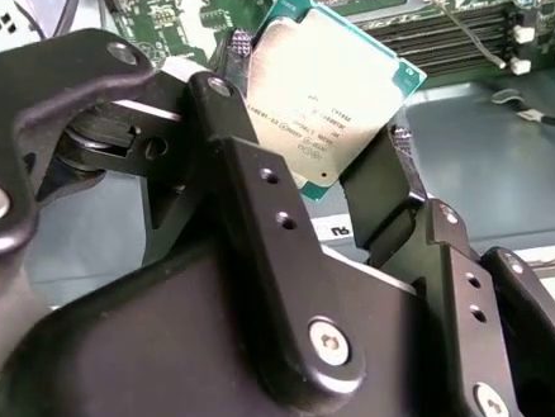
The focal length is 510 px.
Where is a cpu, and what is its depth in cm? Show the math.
Position in the image: (328, 95)
Edges: (254, 37), (371, 140)
Size in pixels = sqrt((371 - 254)^2 + (140 - 37)^2) = 156 px
True size ≈ 4.7 cm
Distance from the camera = focal length * true size / size in pixels = 510 * 4.7 / 156 = 15.4 cm
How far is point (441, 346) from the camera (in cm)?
8.3
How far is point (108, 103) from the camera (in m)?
0.101
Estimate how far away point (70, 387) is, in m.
0.053
